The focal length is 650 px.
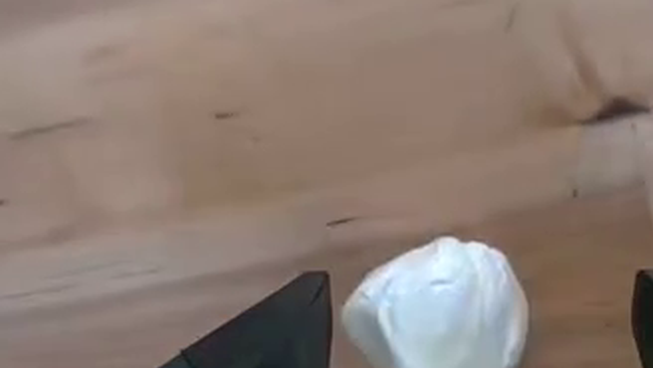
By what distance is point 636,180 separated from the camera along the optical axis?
115mm

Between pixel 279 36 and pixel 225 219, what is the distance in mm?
40

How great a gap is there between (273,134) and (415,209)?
33 millimetres

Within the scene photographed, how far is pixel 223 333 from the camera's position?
8.3 cm

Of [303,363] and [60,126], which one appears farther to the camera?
[60,126]

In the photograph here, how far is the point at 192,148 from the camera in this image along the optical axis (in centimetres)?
14.2

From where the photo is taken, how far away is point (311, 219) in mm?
136

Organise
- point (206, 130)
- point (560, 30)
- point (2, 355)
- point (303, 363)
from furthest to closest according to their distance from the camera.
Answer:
1. point (2, 355)
2. point (206, 130)
3. point (560, 30)
4. point (303, 363)

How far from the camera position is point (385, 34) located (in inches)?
5.02

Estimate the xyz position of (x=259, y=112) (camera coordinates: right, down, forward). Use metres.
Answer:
(-0.013, -0.015, 0.137)

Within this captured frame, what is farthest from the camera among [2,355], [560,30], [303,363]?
[2,355]

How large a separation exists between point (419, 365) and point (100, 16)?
98 mm

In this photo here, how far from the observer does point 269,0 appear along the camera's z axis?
0.13m

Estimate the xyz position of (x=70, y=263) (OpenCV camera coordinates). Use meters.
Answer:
(-0.055, 0.018, 0.154)

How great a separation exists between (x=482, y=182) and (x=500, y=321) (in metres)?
0.03

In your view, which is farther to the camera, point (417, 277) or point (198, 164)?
point (198, 164)

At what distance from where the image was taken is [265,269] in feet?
0.46

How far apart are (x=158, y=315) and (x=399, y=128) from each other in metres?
0.07

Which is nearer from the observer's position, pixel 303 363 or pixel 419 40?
pixel 303 363

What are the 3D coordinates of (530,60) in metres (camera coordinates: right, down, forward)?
(0.039, -0.024, 0.119)

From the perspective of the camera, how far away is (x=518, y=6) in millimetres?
119

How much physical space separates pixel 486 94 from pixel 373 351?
55 mm

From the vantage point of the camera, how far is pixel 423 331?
0.391ft
